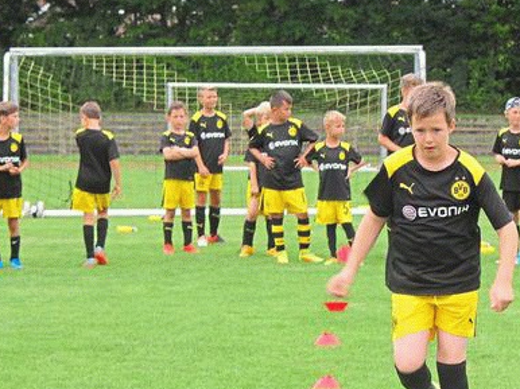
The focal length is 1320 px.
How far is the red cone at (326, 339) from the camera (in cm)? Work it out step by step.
Endpoints: (314, 341), (339, 341)
True size ≈ 17.2 cm
Size in the image = 339 - 314 = 25 px
Distance = focal length · true size / size in the image = 1320 · 17.2 / 25 = 908.2 cm
